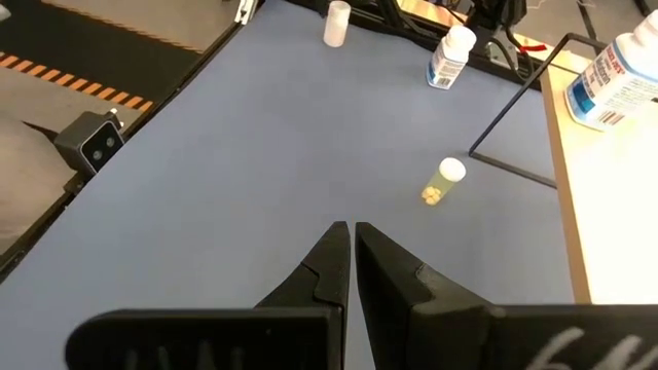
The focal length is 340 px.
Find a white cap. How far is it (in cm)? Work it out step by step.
Location: (450, 168)
Opposite edges: (441, 161), (463, 177)
Size in pixels = √((463 - 441)² + (177 - 161)²) = 27 px
True size ≈ 2.7 cm
Distance = focal length · true size / size in pixels = 340 · 2.7 / 27 = 34.0 cm
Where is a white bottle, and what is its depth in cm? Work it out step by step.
Location: (615, 86)
Opposite edges: (604, 50), (643, 103)
Size in pixels = √((643 - 604)² + (103 - 50)²) = 66 px
True size ≈ 5.1 cm
Distance = focal length · true size / size in pixels = 340 · 5.1 / 66 = 26.3 cm
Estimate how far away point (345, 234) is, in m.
0.10
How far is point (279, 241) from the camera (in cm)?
32.6
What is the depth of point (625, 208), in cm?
23.7
